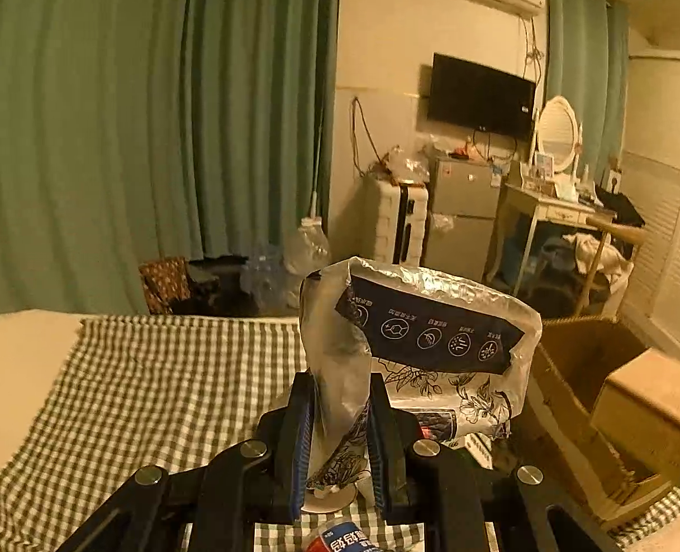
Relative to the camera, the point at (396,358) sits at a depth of 109 millimeters.
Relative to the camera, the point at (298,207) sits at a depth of 2101 millimeters.
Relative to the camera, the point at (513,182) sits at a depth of 1886 millimeters.
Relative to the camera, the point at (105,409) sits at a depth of 393 millimeters.
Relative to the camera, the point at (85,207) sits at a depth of 943 millimeters.
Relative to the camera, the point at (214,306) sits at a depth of 1621 millimeters.
